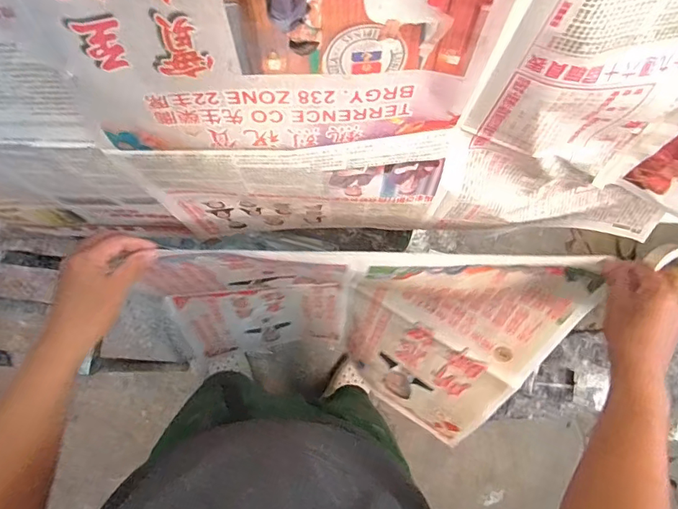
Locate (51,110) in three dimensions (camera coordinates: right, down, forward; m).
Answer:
(-0.230, -0.116, 0.379)

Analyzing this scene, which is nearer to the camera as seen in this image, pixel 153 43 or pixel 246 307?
pixel 153 43

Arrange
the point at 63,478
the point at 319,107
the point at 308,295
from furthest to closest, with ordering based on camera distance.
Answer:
the point at 63,478, the point at 308,295, the point at 319,107

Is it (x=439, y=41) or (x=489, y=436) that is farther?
(x=489, y=436)

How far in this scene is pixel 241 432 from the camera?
0.430 m

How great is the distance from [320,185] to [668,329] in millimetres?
383

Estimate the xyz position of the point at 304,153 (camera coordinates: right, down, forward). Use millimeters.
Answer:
(-30, -89, 417)

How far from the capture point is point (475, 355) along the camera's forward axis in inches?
30.30

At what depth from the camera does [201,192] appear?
20.80 inches

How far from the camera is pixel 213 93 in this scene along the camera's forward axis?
348 millimetres

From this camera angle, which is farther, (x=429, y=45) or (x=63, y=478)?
(x=63, y=478)

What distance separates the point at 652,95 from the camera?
344 millimetres

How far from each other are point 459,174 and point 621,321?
0.798 ft

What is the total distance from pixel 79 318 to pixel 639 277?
58.8 cm

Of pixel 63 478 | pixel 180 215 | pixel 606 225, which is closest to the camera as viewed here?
pixel 180 215

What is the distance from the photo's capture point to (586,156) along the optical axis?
1.481ft

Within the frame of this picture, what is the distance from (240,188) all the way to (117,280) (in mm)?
161

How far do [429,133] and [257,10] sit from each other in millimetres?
186

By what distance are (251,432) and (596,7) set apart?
41.0 cm

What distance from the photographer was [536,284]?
62.9cm

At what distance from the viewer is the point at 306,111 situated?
365mm

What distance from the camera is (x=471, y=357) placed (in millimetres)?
775

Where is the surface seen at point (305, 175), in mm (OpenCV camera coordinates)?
(-32, -74, 448)
